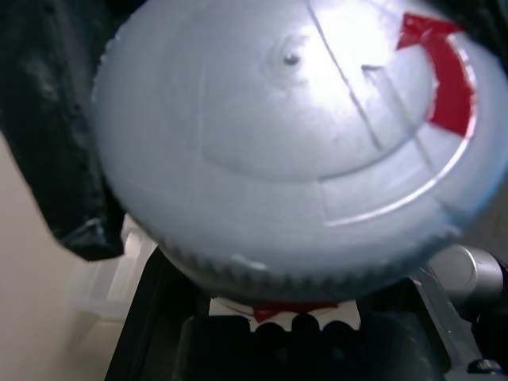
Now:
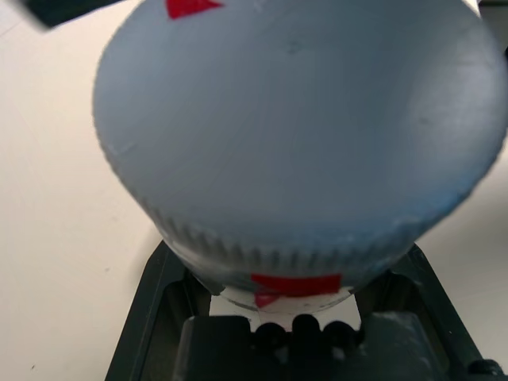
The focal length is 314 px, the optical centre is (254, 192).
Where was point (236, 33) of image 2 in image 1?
out of view
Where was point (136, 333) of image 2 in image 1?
on the gripper
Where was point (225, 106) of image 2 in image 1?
out of view
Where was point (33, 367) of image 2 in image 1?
out of view
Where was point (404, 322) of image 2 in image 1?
on the gripper
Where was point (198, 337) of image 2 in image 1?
on the gripper
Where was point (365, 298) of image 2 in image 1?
on the gripper
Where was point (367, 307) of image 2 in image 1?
on the gripper
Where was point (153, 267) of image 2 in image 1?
on the gripper
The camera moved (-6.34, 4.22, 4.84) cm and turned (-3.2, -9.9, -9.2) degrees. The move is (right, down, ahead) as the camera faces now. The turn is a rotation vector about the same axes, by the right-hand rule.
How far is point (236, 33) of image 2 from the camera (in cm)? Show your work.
In image 1: out of view, so can't triangulate
Depth ≈ 5.4 cm
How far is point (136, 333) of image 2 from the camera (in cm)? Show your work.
In image 1: it moves with the camera, so can't triangulate
Depth ≈ 7.0 cm
